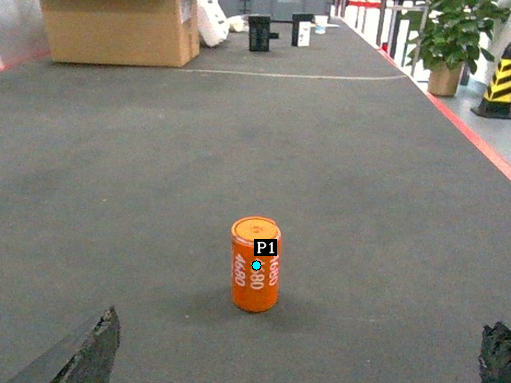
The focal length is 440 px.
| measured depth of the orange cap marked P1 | 15 inches |
